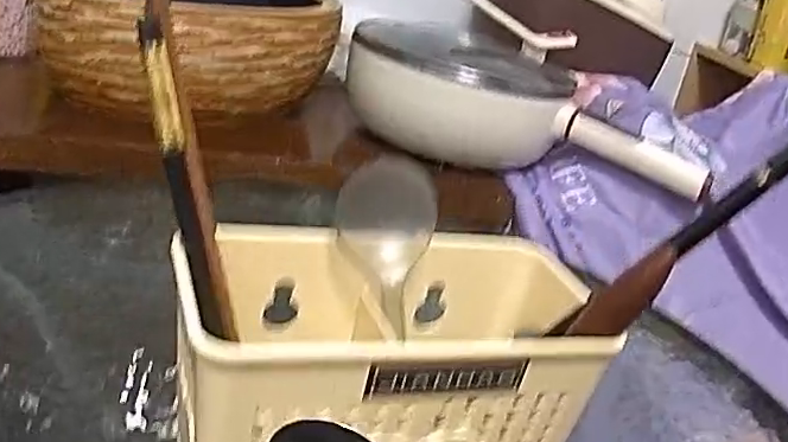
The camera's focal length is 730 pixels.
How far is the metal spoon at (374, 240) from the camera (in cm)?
25.1
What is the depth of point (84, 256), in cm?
50.9
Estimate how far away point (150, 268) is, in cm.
51.5
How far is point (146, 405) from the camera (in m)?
0.390
